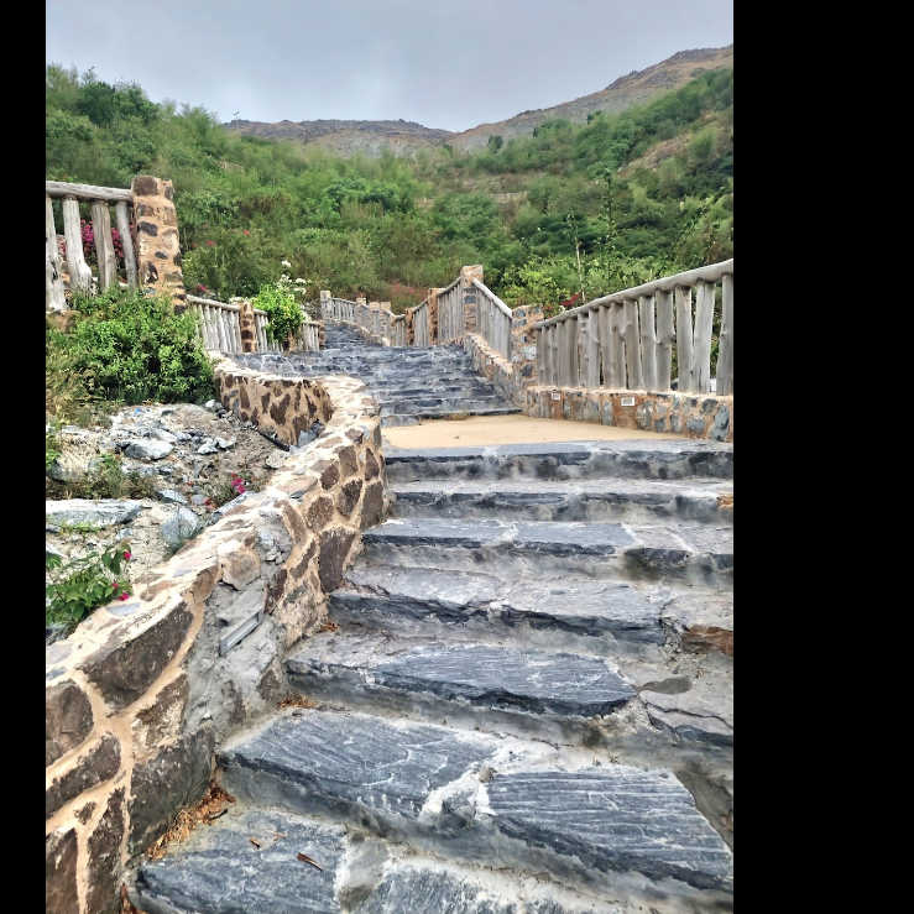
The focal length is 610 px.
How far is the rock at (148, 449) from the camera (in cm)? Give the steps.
Opposite edges: (123, 448), (173, 450)
Physical span ≈ 32.6 cm
Span in pixels = √((173 - 123)² + (450 - 448)²) = 50 px
Depth = focal length × physical span / span in pixels = 610 × 32.6 / 50 = 397.7 cm
